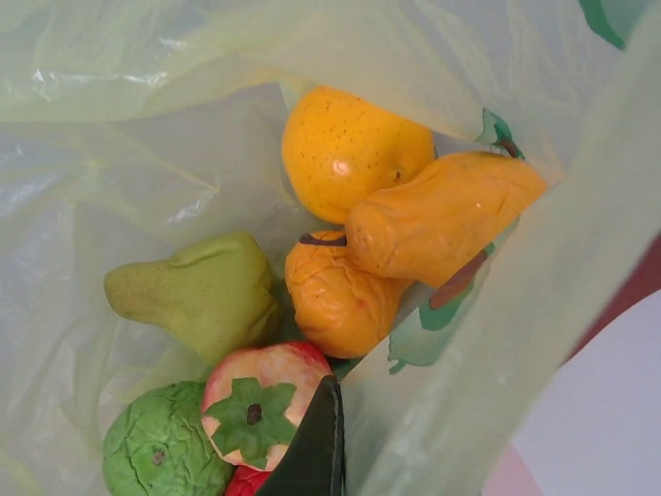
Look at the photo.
Tell me which of the surface at [312, 476] and the surface at [578, 374] sits nearer to the lens. Tell me briefly. Going with the surface at [312, 476].
The surface at [619, 366]: less than 150 millimeters from camera? Nope
how far is the surface at [608, 470] from the surface at [570, 392] in real life
Tell me briefly. Around 38 millimeters, point to point.
